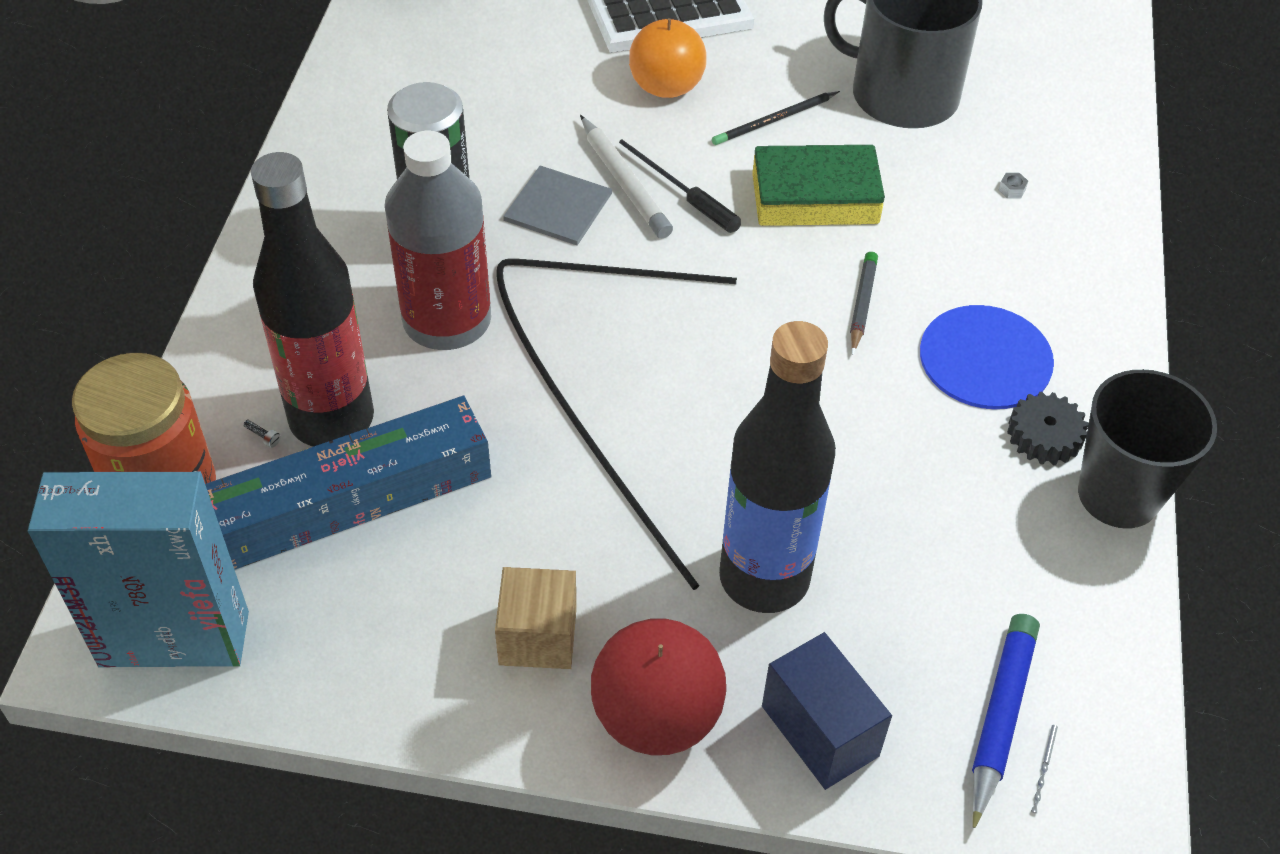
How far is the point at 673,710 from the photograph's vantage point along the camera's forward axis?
35.08 inches

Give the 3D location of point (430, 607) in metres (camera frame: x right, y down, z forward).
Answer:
(-0.134, 0.116, 1.003)

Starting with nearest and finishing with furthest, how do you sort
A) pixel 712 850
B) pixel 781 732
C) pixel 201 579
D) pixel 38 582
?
pixel 201 579 < pixel 781 732 < pixel 712 850 < pixel 38 582

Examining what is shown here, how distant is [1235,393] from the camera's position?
2.076 metres

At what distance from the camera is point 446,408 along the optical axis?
1049 millimetres

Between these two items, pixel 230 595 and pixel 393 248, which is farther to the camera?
pixel 393 248

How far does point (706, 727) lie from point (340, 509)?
0.285 meters

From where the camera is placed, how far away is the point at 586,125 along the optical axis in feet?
4.171

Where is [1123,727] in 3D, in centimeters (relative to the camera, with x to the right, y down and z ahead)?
(29.6, 18.4, 96.0)

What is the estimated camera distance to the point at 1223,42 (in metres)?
2.527

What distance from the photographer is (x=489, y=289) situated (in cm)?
117.3

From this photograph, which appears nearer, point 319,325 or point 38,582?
point 319,325

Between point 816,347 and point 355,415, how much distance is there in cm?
36.9

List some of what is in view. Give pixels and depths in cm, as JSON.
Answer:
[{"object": "box", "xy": [141, 567], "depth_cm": 88.2}, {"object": "bottle", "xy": [438, 247], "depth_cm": 105.2}]

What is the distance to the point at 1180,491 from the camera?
197.5cm

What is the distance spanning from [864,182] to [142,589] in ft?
2.040

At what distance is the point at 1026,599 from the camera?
101.5 centimetres

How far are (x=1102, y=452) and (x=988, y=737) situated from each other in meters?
0.201
